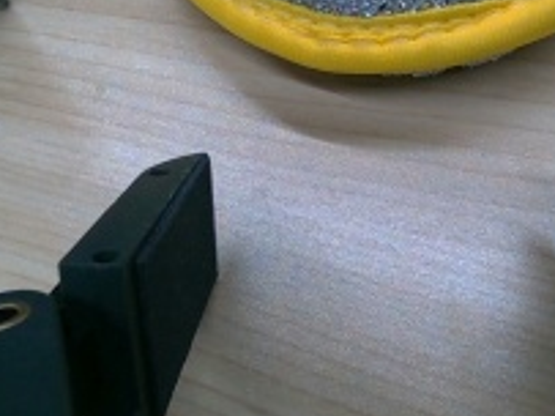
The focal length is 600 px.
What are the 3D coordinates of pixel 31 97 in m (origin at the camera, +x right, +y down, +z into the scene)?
(-0.052, -0.024, 0.132)

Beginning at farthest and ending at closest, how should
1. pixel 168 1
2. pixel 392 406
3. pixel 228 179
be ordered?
pixel 168 1 → pixel 228 179 → pixel 392 406

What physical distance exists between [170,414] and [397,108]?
7.2 centimetres

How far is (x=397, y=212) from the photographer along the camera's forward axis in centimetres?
11.2

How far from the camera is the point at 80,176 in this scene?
0.123 meters

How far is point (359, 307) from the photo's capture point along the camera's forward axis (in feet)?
0.346

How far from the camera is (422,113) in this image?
12.0 centimetres

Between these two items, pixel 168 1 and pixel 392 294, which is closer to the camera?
pixel 392 294

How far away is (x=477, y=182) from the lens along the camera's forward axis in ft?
0.370

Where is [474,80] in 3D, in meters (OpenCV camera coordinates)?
(0.042, -0.027, 0.122)

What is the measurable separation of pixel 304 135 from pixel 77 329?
6.6 centimetres

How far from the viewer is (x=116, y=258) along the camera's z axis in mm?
67

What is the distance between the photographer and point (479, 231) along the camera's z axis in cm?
10.9

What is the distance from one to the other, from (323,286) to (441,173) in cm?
3.2

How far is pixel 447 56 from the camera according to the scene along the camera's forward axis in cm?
10.4

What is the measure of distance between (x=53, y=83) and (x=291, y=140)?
5.4cm

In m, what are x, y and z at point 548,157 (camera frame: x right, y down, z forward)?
(0.054, -0.010, 0.113)

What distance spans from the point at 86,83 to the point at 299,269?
0.207 ft

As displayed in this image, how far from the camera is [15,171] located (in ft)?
0.409

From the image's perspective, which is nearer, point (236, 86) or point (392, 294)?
point (392, 294)

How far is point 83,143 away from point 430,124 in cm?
7.1

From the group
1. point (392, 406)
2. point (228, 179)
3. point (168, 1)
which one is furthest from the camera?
point (168, 1)
